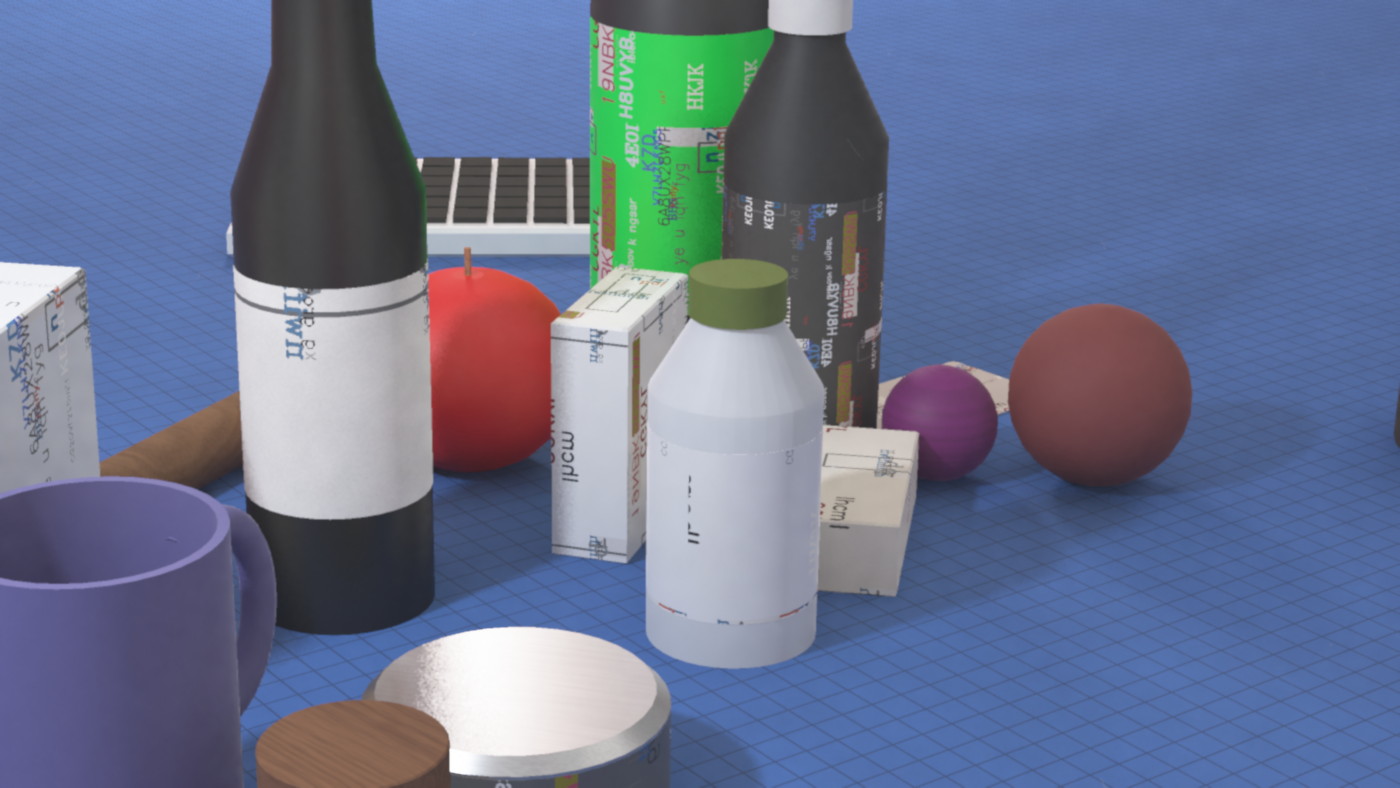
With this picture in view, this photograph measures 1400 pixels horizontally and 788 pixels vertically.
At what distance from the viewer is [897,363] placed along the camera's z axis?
104.7 cm

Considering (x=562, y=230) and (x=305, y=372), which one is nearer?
(x=305, y=372)

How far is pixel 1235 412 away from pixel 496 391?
30.6 cm

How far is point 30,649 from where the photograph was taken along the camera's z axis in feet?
1.975

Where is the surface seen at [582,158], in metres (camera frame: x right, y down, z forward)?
(-0.060, -0.121, 1.286)

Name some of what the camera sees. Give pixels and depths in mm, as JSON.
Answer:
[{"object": "ball", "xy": [1100, 395], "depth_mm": 884}, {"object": "bottle", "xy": [815, 198], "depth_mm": 889}]

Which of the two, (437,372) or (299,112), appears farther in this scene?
(437,372)

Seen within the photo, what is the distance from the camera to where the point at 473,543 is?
864 millimetres

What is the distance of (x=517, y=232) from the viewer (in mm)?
1175

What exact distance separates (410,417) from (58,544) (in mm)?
149

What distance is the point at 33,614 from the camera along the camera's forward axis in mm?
598

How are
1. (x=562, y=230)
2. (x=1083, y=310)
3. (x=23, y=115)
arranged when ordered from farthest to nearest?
(x=23, y=115)
(x=562, y=230)
(x=1083, y=310)

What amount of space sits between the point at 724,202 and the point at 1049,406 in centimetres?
13.9

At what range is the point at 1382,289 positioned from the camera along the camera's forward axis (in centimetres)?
115.4

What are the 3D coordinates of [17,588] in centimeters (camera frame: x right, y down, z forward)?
(-16.3, 4.6, 59.7)

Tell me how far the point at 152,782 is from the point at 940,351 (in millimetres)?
514

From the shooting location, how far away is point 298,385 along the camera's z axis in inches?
30.17

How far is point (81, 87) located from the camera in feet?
4.879
